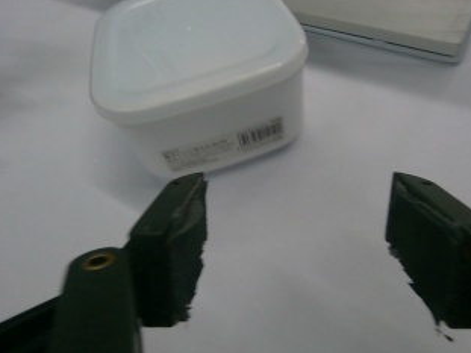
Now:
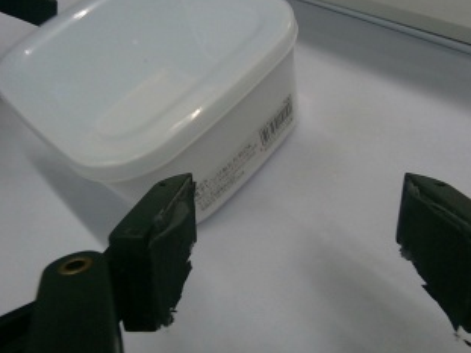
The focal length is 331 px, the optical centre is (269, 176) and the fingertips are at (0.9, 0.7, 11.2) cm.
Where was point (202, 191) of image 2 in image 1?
[173, 157]
